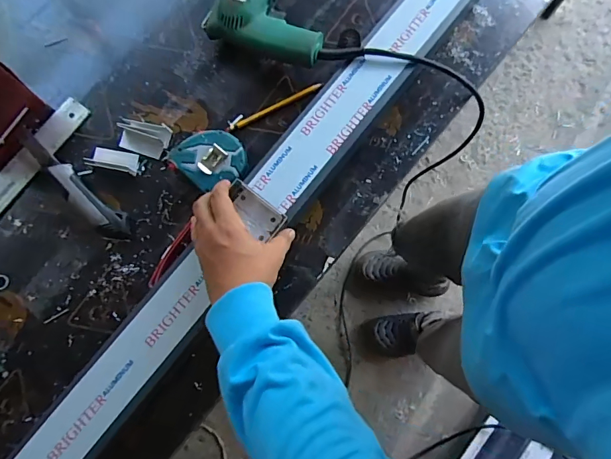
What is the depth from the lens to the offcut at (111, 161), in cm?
54.5
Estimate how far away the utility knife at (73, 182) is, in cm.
53.9
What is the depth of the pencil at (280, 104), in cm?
56.4
